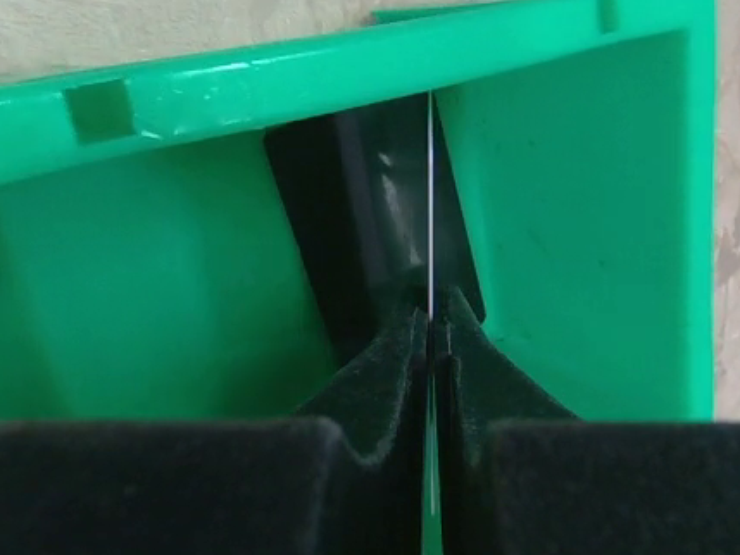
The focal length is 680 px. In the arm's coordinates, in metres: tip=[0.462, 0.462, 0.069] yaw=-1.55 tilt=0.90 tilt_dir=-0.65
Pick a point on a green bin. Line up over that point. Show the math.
Green bin: at (563, 202)
Where the gripper would land: (350, 264)
Offset right in the picture: about 0.049 m
Offset up in the picture: about 0.015 m
Picture right, in the arm's axes = (cos(yaw), sin(yaw)) = (cos(-1.55), sin(-1.55)) = (0.021, -1.000)
Picture up, in the arm's axes = (-sin(yaw), cos(yaw)) = (1.000, 0.021)
Move = offset right * picture right + offset up * picture up = 0.049 * (0.021, -1.000) + 0.015 * (1.000, 0.021) = (0.016, -0.049) m
Target = tip + move = (0.462, 0.462) + (0.016, -0.049) = (0.478, 0.413) m
Length of the move = sqrt(0.016^2 + (-0.049)^2) = 0.052 m
Lined up before the move (within 0.02 m)? 0.052 >= 0.02, so no
